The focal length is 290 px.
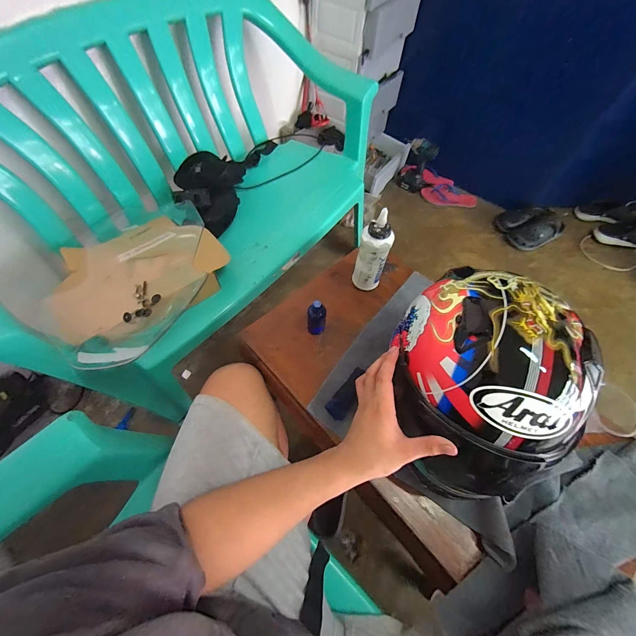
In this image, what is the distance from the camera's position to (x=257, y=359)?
581 millimetres

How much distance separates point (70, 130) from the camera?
0.736m

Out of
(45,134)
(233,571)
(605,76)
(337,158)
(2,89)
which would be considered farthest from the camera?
(605,76)

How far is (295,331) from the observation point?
1.985 ft

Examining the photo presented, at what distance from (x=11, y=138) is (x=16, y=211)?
164 mm

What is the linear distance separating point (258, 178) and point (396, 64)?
86.1cm

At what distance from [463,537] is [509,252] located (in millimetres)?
1253

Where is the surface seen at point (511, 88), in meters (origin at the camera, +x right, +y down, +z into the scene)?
(0.880, -1.043, 1.325)

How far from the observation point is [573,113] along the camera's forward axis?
124.6cm

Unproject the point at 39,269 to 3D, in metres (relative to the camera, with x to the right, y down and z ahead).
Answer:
(-0.780, -0.137, 0.816)

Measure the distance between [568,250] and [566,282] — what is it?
205mm

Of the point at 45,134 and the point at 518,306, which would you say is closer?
the point at 518,306

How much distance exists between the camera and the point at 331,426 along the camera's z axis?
509 millimetres

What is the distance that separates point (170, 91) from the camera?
0.840 metres

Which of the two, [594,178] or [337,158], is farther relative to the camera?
[594,178]

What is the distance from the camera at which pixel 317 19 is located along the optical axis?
1064 millimetres

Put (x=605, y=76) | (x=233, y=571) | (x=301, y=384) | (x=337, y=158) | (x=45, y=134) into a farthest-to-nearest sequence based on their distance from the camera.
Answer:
(x=605, y=76)
(x=337, y=158)
(x=45, y=134)
(x=301, y=384)
(x=233, y=571)

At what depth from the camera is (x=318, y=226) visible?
85.6 centimetres

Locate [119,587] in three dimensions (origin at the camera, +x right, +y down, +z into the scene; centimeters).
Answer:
(-14.2, 19.3, 20.9)

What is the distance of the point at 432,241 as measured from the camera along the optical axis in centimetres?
135.6

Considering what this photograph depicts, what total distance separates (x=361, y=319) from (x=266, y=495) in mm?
378

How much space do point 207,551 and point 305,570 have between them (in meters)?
0.188

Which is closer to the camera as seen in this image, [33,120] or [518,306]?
[518,306]
